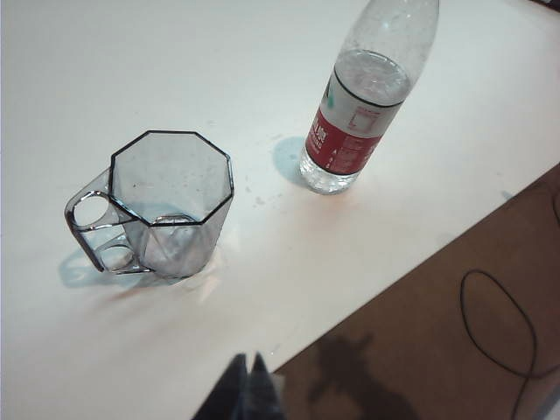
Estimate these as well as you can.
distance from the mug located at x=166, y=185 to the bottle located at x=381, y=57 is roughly 0.196 m
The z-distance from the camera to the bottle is 0.283 m.
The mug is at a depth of 0.332 m.
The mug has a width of 0.094 m.
